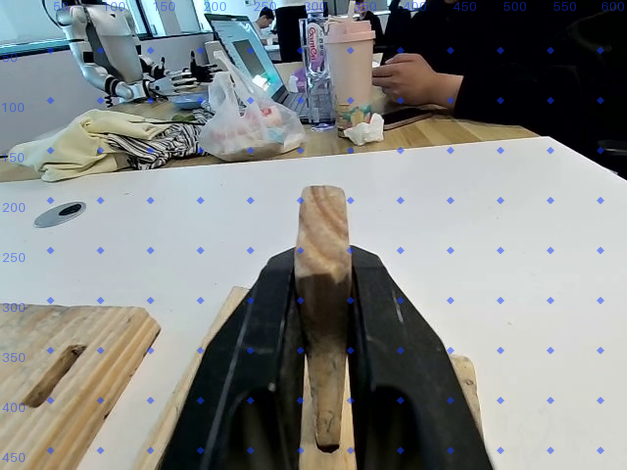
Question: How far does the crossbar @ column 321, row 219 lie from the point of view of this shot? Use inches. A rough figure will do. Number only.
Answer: 3

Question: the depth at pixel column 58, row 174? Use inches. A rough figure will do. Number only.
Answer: 16

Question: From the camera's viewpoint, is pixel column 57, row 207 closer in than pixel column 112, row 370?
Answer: no

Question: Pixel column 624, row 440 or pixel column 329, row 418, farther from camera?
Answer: pixel column 624, row 440

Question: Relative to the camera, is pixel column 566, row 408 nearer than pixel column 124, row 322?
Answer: yes

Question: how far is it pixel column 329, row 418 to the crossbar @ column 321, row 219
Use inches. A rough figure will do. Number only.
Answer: 3

